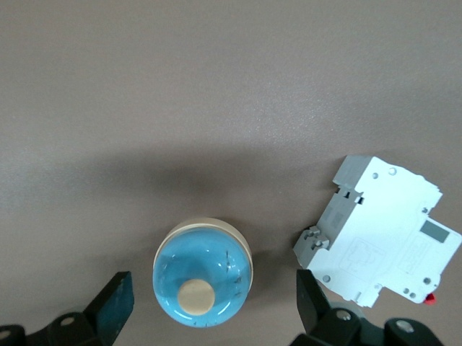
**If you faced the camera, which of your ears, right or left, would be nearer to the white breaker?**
left

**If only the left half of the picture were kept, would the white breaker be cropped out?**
yes

